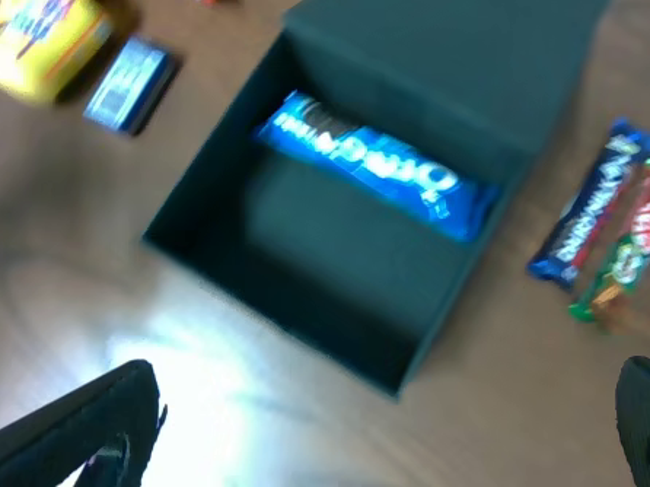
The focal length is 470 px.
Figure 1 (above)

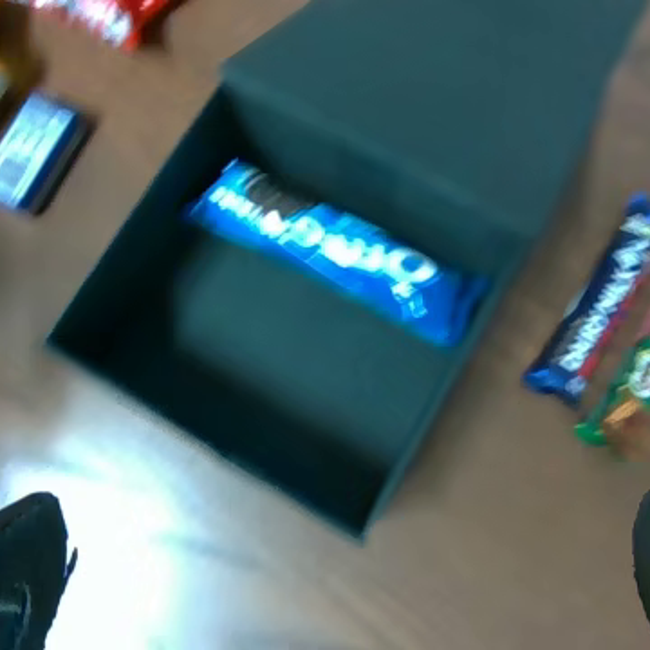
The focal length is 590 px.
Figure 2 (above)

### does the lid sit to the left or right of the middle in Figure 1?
right

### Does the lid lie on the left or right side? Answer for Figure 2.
right

